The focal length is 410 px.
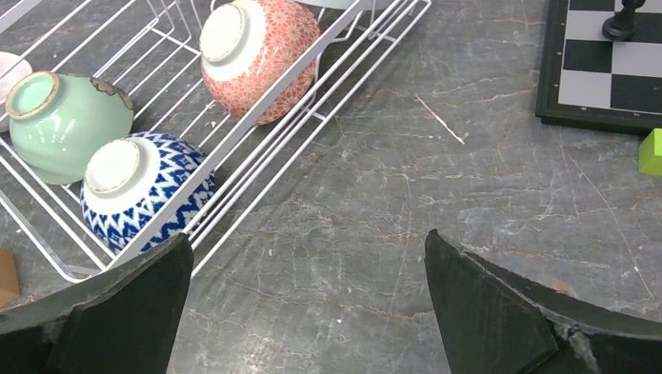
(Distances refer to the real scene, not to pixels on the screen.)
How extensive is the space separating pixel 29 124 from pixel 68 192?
2.82 inches

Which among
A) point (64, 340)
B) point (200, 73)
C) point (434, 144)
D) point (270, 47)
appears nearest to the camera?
point (64, 340)

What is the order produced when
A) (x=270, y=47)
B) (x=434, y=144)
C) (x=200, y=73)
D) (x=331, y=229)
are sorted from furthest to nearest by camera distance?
(x=200, y=73) > (x=434, y=144) > (x=331, y=229) > (x=270, y=47)

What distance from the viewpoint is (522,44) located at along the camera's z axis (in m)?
0.397

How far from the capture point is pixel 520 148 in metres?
0.344

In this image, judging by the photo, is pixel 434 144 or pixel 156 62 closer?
pixel 434 144

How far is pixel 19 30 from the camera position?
22.29 inches

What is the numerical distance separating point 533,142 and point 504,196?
0.057 m

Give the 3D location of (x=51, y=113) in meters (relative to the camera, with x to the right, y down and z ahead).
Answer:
(-0.243, -0.064, 0.346)

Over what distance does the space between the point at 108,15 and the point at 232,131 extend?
425mm

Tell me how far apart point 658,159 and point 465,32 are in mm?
201

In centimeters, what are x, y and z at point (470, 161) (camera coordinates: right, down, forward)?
(11.4, -2.1, 34.6)

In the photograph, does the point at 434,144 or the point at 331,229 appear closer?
the point at 331,229

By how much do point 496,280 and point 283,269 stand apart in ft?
0.806

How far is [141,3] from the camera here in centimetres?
54.3

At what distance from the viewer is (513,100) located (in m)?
0.368

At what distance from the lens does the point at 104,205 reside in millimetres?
301

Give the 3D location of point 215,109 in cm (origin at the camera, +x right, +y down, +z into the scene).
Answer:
(-12.0, -8.0, 42.4)

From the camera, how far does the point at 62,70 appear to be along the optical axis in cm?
50.4

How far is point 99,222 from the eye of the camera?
0.997ft

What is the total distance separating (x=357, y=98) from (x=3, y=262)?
36.3cm

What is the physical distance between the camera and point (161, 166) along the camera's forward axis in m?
0.310
